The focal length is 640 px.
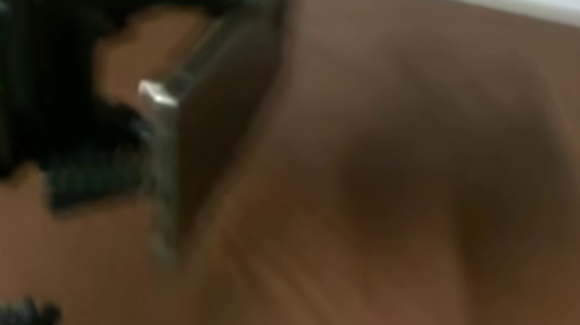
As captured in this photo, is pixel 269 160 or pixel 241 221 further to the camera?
pixel 269 160

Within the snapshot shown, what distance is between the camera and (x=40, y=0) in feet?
0.777

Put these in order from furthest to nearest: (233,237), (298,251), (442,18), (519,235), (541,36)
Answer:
(442,18), (541,36), (233,237), (298,251), (519,235)

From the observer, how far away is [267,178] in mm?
510

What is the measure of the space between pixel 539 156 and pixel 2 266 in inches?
16.87

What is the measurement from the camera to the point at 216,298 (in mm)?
445

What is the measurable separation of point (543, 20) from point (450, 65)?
0.092 meters

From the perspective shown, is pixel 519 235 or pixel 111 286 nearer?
pixel 519 235

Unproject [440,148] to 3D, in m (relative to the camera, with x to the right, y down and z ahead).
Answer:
(0.112, -0.010, 0.466)

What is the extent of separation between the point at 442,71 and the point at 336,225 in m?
0.170

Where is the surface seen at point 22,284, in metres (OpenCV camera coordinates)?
(-0.204, 0.093, 0.524)

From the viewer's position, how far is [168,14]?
76.8cm

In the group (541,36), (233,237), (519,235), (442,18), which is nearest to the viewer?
(519,235)

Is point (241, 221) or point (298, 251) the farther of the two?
point (241, 221)

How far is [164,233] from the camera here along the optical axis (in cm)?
23.3

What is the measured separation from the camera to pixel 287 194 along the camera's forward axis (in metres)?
0.490

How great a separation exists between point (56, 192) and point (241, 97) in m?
0.084

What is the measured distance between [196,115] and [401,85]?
0.334m

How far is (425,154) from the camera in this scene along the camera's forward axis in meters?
0.467

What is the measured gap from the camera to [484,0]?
57.5cm

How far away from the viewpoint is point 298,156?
51.4 cm

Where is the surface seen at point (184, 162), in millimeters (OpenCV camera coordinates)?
(-36, 0, 228)

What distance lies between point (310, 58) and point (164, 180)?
40.3 centimetres
